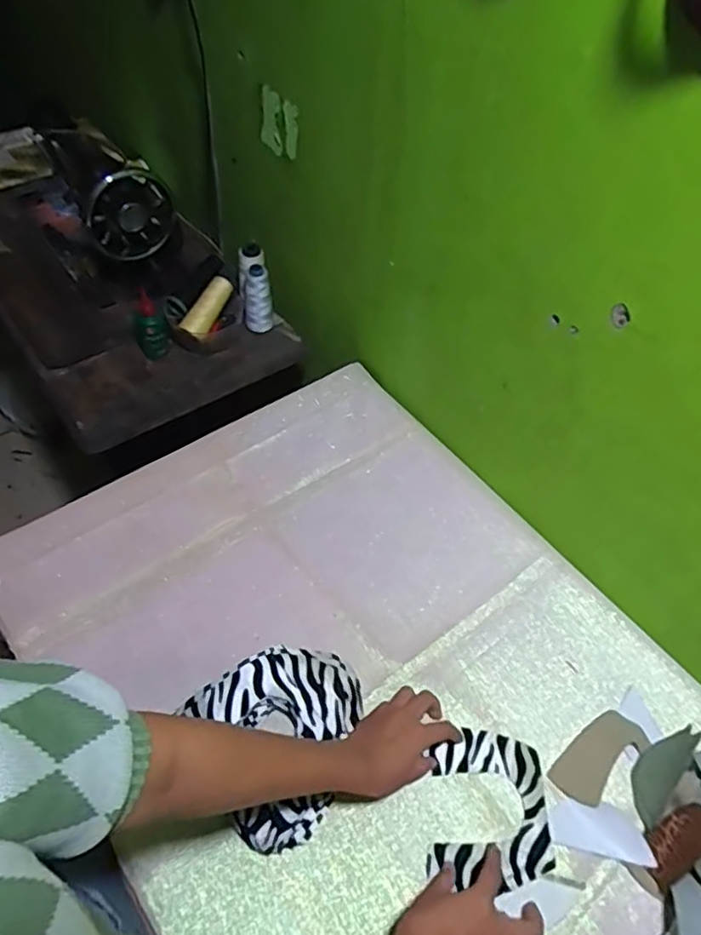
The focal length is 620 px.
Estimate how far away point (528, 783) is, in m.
0.619
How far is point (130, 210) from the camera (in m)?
0.918
